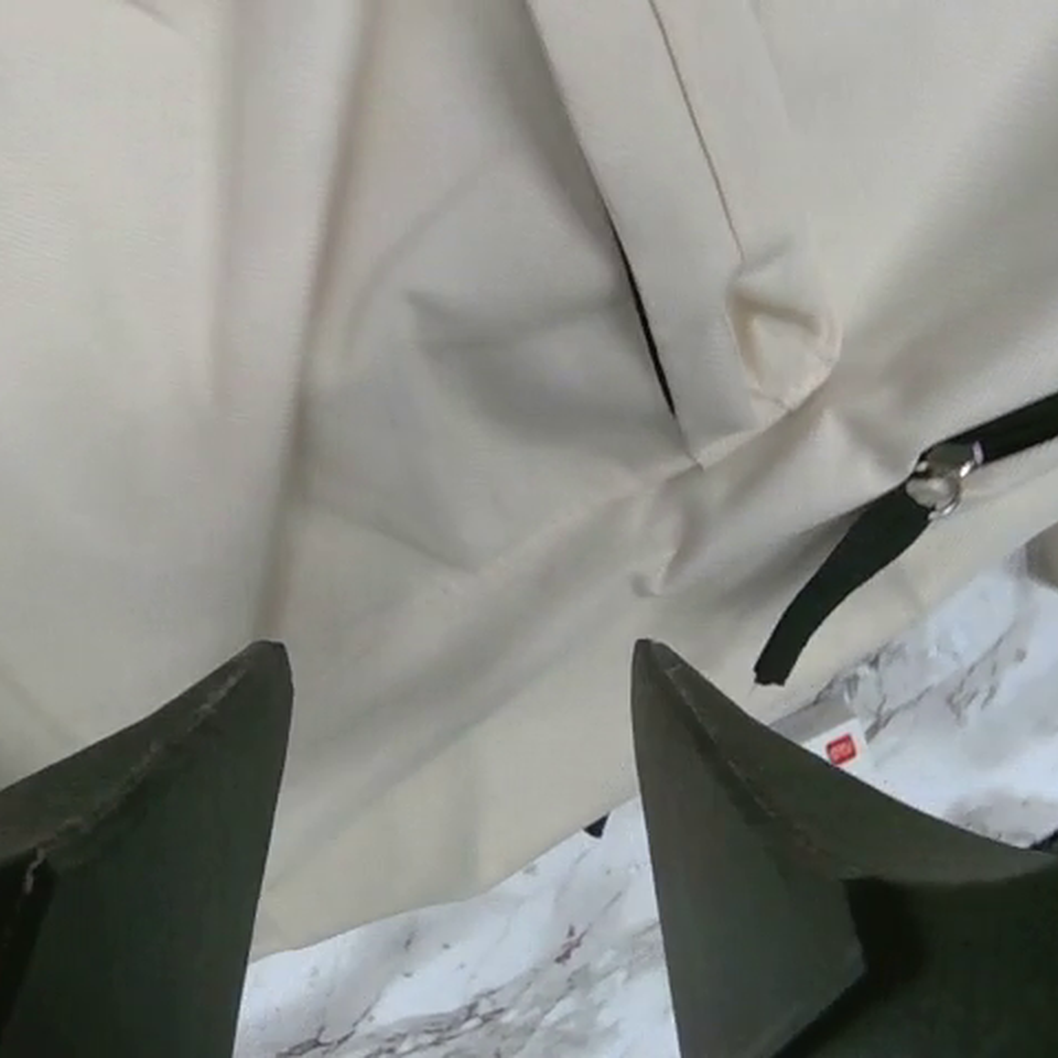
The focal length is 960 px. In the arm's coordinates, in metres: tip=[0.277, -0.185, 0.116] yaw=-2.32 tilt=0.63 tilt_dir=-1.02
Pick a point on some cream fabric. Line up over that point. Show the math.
Cream fabric: at (109, 362)
Spot straight below the gripper: (420, 567)
Offset right in the picture ≈ -0.054 m
Offset up in the picture ≈ 0.044 m
Picture right, in the arm's axes = (cos(yaw), sin(yaw)) = (cos(-2.32), sin(-2.32)) = (-0.681, -0.732)
Picture up, in the arm's axes = (-sin(yaw), cos(yaw)) = (0.732, -0.681)
Move = offset right × picture right + offset up × picture up = -0.054 × (-0.681, -0.732) + 0.044 × (0.732, -0.681) = (0.069, 0.010) m
Goal = tip + move = (0.277, -0.185) + (0.069, 0.010) = (0.346, -0.175) m
Distance to move = √(0.069² + 0.010²) = 0.070 m
Lined up to begin with (within 0.02 m)? 0.070 ≥ 0.02, so no
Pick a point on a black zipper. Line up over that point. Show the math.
Black zipper: at (895, 519)
Spot straight below the gripper: (420, 567)
Offset right in the picture ≈ 0.090 m
Offset up in the picture ≈ 0.013 m
Picture right, in the arm's axes = (cos(yaw), sin(yaw)) = (cos(-2.32), sin(-2.32)) = (-0.681, -0.732)
Picture up, in the arm's axes = (-sin(yaw), cos(yaw)) = (0.732, -0.681)
Move = offset right × picture right + offset up × picture up = 0.090 × (-0.681, -0.732) + 0.013 × (0.732, -0.681) = (-0.052, -0.075) m
Goal = tip + move = (0.277, -0.185) + (-0.052, -0.075) = (0.225, -0.260) m
Distance to move = √((-0.052)² + (-0.075)²) = 0.091 m
Lined up to begin with (within 0.02 m)? 0.091 ≥ 0.02, so no
